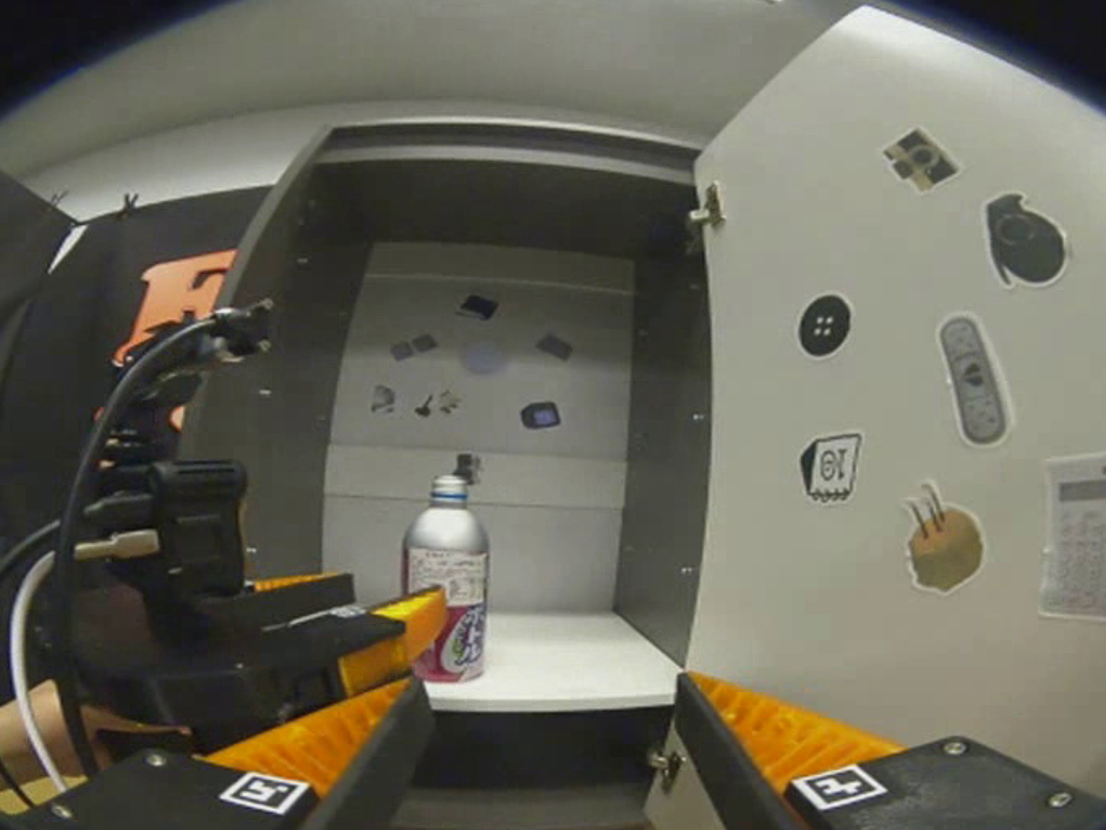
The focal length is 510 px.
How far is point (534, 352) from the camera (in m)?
0.687
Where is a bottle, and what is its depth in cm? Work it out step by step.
Position in the image: (448, 539)
Edge pixels: (402, 567), (487, 571)
Size in pixels = sqrt((487 - 402)^2 + (571 - 567)^2) = 85 px
Real size ≈ 6.7 cm
Depth = focal length * real size / size in pixels = 510 * 6.7 / 85 = 40.2 cm
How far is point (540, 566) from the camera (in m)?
0.666
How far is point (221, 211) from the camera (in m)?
0.716
